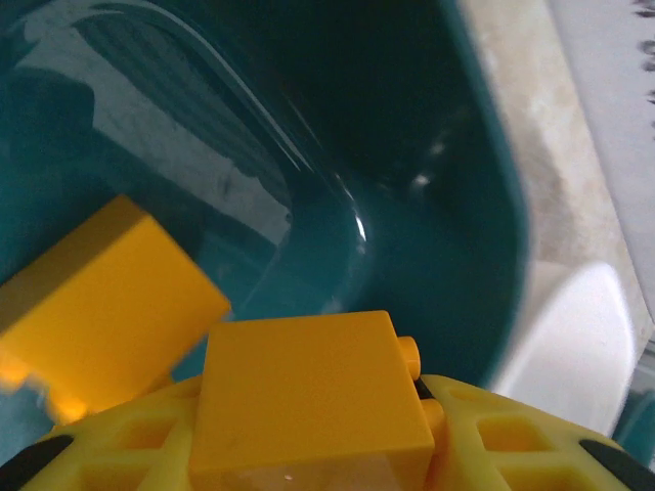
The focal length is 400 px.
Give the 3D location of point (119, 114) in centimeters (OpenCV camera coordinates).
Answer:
(-5.2, -3.5, 10.3)

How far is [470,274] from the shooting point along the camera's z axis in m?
0.13

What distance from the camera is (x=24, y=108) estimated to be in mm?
92

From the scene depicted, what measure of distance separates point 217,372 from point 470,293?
9.1cm

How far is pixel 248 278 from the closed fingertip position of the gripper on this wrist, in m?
0.06

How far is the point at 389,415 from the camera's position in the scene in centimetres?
6.4

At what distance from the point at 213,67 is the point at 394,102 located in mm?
52

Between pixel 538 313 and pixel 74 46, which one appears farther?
pixel 538 313

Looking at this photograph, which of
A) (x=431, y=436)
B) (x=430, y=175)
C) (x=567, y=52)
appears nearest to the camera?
(x=431, y=436)

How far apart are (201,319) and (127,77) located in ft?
0.21

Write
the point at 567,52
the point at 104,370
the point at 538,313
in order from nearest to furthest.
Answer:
the point at 104,370 → the point at 538,313 → the point at 567,52

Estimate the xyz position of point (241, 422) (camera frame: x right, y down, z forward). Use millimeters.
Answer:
(-13, 29, 66)

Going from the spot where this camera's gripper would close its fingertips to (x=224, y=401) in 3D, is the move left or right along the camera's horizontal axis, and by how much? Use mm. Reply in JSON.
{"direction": "left", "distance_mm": 16}

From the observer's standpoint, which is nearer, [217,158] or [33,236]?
[33,236]

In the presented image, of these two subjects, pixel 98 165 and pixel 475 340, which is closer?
pixel 98 165

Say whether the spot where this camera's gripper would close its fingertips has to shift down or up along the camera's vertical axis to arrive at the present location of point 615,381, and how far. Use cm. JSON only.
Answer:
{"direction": "down", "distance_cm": 4.4}

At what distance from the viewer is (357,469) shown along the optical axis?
0.06 m

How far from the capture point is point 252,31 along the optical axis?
0.11 metres

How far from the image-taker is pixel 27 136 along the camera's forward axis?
0.307 ft

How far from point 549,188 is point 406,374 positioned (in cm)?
23.0

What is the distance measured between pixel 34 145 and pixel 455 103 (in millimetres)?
100

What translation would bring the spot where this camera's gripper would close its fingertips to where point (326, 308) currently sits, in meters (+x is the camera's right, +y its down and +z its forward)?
(0.002, -0.010, 0.068)

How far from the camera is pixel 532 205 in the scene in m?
0.24

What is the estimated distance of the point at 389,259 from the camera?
0.16 m

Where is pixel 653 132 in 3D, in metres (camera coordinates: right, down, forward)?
(0.201, -0.070, 0.240)

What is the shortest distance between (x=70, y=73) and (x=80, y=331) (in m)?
0.06

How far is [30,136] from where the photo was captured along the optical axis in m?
0.09
